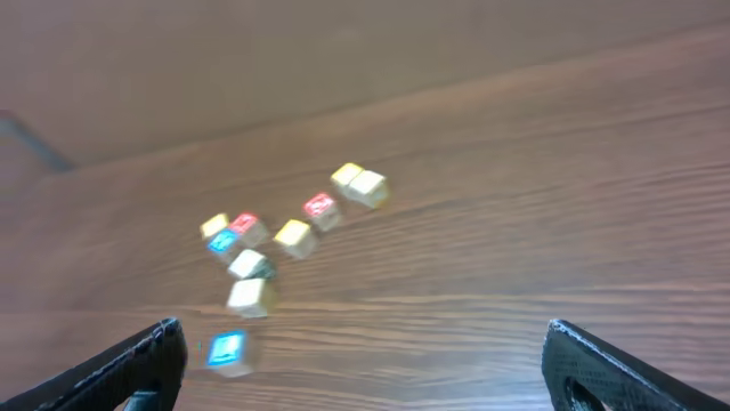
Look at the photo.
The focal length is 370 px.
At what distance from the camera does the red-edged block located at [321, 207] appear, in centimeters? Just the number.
44.4
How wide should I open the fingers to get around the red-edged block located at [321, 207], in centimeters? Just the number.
4.3
